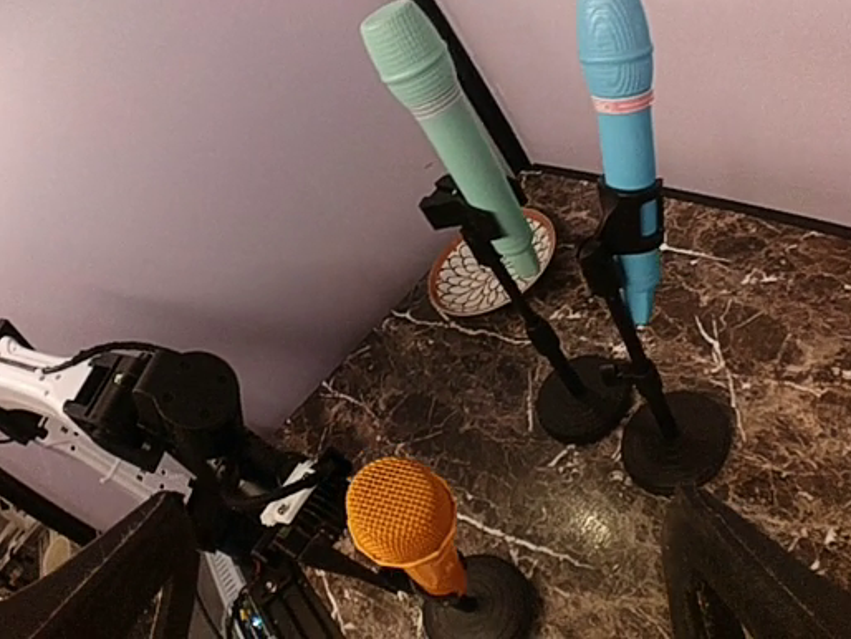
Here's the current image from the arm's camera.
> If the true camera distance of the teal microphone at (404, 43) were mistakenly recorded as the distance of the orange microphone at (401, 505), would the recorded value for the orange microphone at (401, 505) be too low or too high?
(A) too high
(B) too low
(A) too high
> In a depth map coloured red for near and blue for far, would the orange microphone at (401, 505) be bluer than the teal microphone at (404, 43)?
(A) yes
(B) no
(B) no
